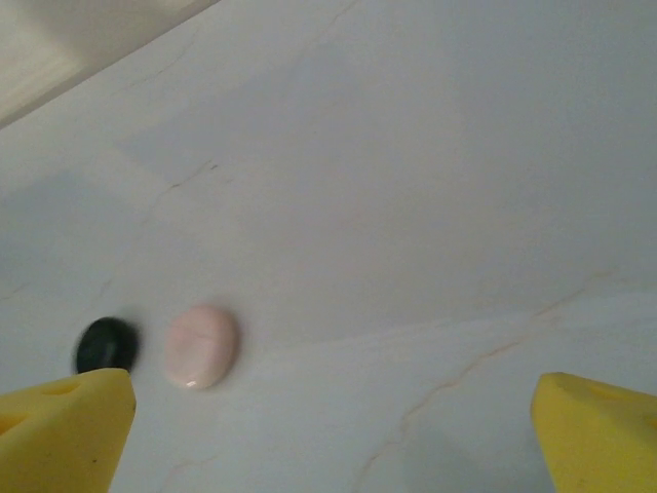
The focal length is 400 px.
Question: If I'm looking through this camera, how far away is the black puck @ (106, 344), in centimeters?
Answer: 27.1 centimeters

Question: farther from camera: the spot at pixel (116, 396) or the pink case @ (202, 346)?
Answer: the pink case @ (202, 346)

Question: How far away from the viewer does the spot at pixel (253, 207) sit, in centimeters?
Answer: 28.3 centimeters

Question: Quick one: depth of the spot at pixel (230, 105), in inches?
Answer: 13.5 inches

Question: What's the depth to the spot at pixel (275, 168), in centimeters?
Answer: 28.8 centimeters

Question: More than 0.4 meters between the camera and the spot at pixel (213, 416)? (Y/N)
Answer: N

